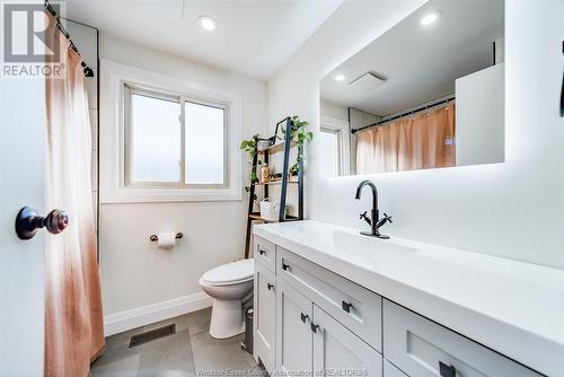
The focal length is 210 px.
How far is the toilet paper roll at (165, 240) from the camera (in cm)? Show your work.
Opposite edges: (157, 239), (176, 239)
Real size ~ 16.4 cm
Size in the image = 176 - 157 = 19 px
Depth = focal length * real size / size in the image = 210 * 16.4 / 19 = 181.3 cm
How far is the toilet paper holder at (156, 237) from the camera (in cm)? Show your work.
Opposite edges: (149, 238), (183, 235)
Real size ~ 29.0 cm
Size in the image = sqrt((183 - 149)**2 + (238 - 235)**2) = 34 px
Depth = focal length * real size / size in the image = 210 * 29.0 / 34 = 179.1 cm
